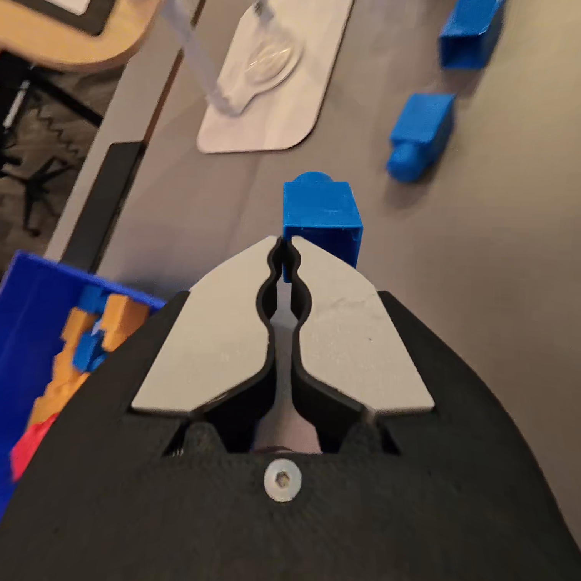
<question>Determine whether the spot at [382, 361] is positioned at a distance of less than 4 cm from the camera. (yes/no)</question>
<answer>No.</answer>
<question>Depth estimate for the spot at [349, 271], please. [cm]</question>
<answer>10.4 cm.</answer>
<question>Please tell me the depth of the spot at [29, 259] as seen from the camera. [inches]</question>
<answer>13.0 in.</answer>
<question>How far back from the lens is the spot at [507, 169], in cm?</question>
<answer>21.0 cm.</answer>
